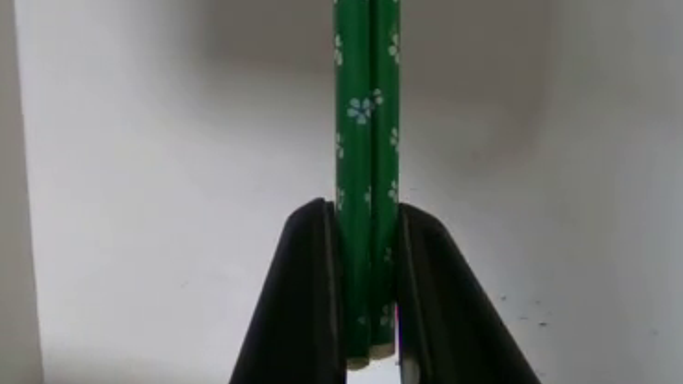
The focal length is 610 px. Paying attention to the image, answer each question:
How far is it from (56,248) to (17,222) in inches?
0.61

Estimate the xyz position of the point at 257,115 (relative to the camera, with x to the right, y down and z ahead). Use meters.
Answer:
(-0.024, -0.022, 0.178)

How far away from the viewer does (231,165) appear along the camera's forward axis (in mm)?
184

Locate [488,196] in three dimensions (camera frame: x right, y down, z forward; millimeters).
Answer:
(41, 2, 173)

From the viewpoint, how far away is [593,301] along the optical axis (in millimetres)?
179

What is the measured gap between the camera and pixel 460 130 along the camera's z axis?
0.168m

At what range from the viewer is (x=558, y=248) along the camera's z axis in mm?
175

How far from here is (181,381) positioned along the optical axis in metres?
0.213

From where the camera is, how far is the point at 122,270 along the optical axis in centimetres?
20.1

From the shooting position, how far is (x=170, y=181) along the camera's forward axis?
189 mm

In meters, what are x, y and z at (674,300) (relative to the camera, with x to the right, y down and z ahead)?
(0.096, 0.031, 0.174)

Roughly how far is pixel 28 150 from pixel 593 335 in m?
0.186

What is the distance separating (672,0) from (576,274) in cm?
7.5

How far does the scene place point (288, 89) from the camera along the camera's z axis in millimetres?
173

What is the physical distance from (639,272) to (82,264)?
176 mm

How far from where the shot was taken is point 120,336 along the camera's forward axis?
0.689 ft

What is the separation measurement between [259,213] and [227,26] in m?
0.055
